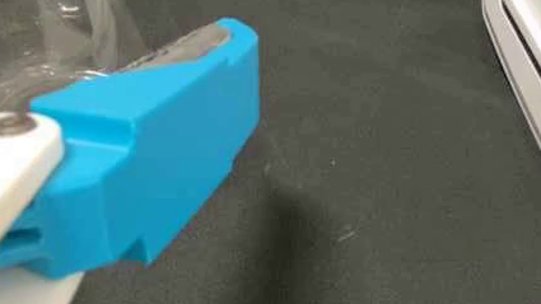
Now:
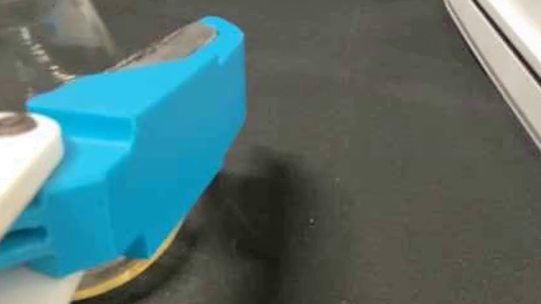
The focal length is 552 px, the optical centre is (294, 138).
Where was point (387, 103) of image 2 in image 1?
[414, 86]
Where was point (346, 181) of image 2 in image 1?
[368, 140]
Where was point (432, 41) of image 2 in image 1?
[464, 42]
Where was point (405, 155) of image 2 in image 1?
[421, 130]
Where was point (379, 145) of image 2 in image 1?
[401, 118]
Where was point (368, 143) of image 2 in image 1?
[392, 114]
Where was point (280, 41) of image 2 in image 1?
[332, 20]
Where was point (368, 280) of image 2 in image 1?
[371, 217]
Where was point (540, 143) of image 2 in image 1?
[540, 140]
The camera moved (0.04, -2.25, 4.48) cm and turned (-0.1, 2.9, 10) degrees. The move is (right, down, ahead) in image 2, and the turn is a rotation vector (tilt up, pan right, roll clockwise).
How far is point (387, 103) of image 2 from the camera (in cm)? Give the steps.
In image 1: (414, 86)
Lens distortion: small
Without the rotation = (414, 86) rotated by (0.1, -2.9, -10) degrees = (374, 68)
Disparity in y = 68 - 103 = -35 px
Pixels from centre = 68 - 138 = -70 px
Depth = (focal length × move down - pixels from centre × move ahead) / disparity = (552 × (-2.25) - (-70) × 4.48) / (-35) = (-1242 - (-313.6)) / (-35) = -928.4 / (-35) = 26.5 cm
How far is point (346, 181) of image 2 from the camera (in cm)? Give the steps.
In image 1: (368, 140)
Lens distortion: small
Without the rotation = (368, 140) rotated by (0.1, -2.9, -10) degrees = (339, 129)
Disparity in y = 129 - 181 = -52 px
Pixels from centre = 129 - 138 = -9 px
Depth = (focal length × move down - pixels from centre × move ahead) / disparity = (552 × (-2.25) - (-9) × 4.48) / (-52) = (-1242 - (-40.32)) / (-52) = -1201.68 / (-52) = 23.1 cm
